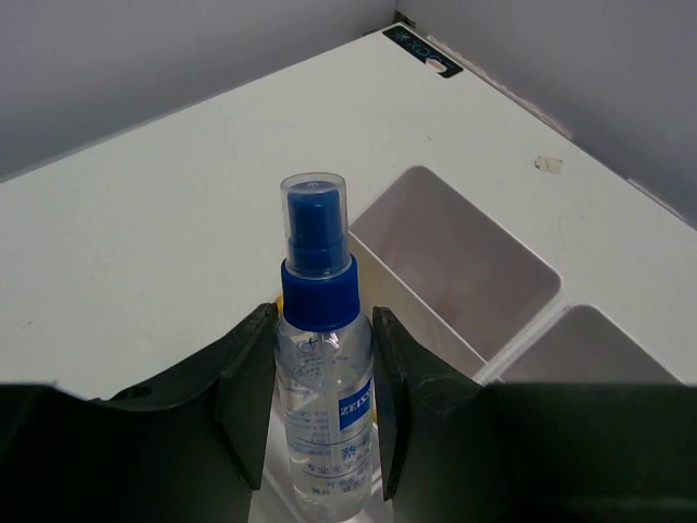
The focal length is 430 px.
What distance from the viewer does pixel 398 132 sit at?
0.429 meters

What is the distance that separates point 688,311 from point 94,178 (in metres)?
0.512

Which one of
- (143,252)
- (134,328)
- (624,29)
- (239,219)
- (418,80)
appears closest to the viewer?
(134,328)

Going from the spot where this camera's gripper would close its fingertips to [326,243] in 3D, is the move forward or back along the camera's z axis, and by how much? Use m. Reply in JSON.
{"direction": "back", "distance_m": 0.032}

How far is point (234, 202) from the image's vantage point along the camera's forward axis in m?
0.361

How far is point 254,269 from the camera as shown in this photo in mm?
330

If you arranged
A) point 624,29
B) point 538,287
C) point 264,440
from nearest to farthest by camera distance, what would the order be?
point 264,440
point 538,287
point 624,29

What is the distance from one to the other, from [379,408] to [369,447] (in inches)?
2.13

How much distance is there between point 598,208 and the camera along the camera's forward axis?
40.3 centimetres

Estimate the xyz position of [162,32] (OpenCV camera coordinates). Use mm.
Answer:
(-166, -219, 396)

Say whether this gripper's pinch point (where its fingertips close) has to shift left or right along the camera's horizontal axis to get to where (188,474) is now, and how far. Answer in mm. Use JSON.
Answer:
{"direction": "left", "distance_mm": 18}

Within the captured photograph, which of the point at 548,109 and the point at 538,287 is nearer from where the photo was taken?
the point at 538,287

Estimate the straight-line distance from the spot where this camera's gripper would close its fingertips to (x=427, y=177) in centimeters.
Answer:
10.5

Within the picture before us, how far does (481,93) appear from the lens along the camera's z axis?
1.566ft

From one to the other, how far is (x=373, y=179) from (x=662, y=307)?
0.878ft

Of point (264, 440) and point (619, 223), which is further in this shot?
point (619, 223)

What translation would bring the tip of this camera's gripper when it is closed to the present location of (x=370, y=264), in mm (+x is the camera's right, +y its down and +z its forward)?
(21, -18, 66)

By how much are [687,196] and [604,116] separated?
4.58 inches

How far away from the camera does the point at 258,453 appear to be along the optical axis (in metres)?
0.112

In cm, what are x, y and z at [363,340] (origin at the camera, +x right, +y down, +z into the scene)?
(0.7, 2.3, 13.4)

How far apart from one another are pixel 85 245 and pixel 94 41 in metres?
0.183

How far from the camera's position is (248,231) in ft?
1.139

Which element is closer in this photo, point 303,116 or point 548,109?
point 303,116

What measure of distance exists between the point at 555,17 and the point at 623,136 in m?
0.142

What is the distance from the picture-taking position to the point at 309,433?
14.1 cm

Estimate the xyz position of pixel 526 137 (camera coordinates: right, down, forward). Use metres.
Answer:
(0.196, -0.134, 0.446)

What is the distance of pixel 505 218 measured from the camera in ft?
1.262
